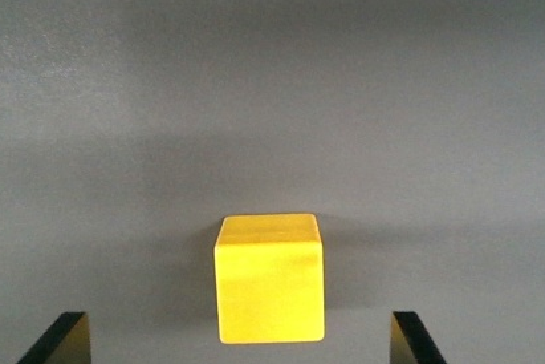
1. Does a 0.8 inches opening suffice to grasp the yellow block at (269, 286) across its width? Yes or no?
no
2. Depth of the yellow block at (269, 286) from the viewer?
9.3 inches
